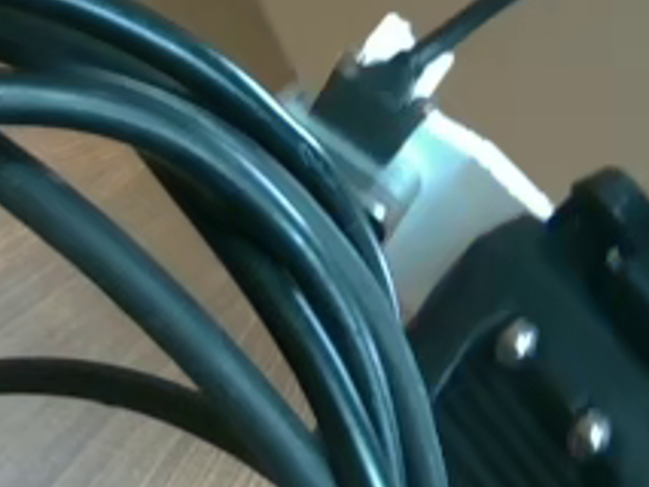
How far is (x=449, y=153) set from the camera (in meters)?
0.215

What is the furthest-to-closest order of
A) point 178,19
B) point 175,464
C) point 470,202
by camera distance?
point 178,19 → point 175,464 → point 470,202

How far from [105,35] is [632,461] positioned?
0.127 meters

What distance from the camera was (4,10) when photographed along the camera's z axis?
0.082 meters

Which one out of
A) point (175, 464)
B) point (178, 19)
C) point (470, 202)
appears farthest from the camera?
point (178, 19)

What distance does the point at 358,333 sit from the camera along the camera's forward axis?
0.290ft

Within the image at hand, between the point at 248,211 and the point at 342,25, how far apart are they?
88.0cm

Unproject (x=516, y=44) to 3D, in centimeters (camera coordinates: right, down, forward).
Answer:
(18.2, -18.8, 91.6)

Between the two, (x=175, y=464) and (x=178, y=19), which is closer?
(x=175, y=464)

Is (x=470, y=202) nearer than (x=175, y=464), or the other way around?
(x=470, y=202)

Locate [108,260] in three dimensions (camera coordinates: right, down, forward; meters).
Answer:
(-0.018, 0.001, 0.084)

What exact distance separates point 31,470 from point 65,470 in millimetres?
21

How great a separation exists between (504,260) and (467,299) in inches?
0.43

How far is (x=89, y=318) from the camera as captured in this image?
47.7 centimetres

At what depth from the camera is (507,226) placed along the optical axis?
7.61 inches

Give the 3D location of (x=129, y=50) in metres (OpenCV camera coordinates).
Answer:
(-0.016, -0.017, 0.086)

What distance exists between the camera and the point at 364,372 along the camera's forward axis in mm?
88

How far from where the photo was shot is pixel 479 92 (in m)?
0.936

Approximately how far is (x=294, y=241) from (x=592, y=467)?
10.8 centimetres

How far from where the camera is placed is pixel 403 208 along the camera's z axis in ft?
0.706

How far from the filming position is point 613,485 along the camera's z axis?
0.562 ft

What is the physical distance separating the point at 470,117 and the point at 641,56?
0.170 metres
